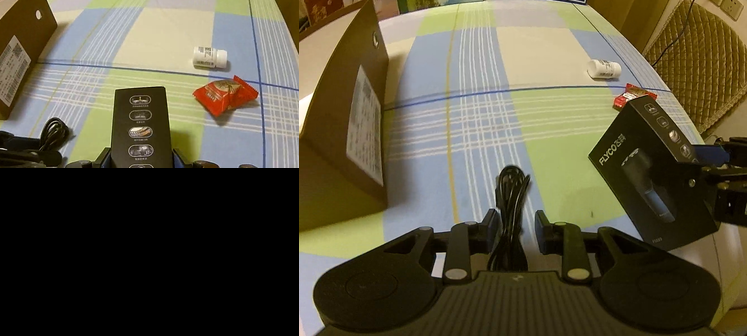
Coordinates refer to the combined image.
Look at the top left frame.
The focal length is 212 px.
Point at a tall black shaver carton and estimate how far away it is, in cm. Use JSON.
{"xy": [140, 133], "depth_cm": 13.8}
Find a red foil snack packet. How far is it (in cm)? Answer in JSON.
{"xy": [224, 96], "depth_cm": 22.5}
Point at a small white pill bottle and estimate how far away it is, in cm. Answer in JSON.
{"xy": [210, 58], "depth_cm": 26.9}
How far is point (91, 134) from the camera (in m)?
0.254
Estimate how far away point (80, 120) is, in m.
0.269
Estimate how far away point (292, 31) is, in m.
0.592
